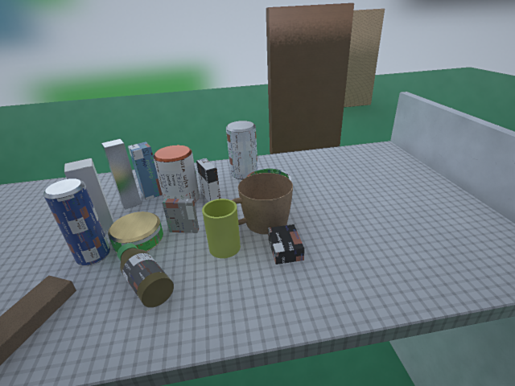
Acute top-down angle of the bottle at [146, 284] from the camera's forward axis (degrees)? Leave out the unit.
40

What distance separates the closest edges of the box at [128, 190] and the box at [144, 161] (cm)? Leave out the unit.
1.1

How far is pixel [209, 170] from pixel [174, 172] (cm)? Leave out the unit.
6.6

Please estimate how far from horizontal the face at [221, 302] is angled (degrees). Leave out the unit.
0

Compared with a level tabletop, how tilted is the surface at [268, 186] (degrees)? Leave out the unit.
84

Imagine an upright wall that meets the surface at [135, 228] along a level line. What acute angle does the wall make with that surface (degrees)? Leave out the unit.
90

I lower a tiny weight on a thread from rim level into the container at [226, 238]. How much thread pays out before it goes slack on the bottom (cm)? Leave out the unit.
7.5

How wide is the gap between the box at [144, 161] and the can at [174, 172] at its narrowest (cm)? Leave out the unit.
1.6

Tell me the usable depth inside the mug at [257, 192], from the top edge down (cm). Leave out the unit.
7.4

